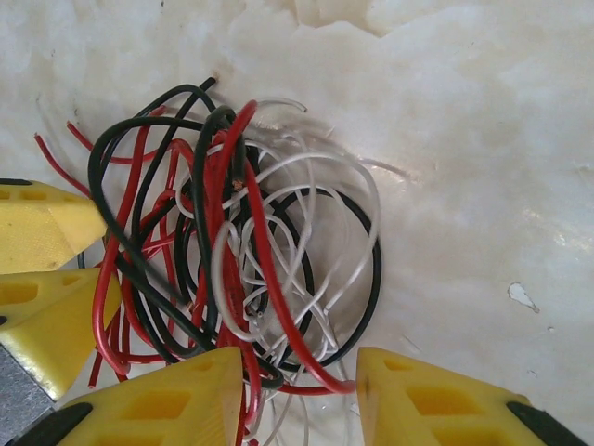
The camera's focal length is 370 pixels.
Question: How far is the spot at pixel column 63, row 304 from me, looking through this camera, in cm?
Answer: 11.1

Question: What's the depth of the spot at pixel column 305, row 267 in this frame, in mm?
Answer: 153

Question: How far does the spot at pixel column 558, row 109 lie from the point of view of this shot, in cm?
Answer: 11.5

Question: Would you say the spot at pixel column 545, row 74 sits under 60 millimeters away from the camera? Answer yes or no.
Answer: no

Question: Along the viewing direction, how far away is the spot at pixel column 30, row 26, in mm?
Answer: 209

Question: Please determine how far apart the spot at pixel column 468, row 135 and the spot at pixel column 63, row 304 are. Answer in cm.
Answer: 14.3

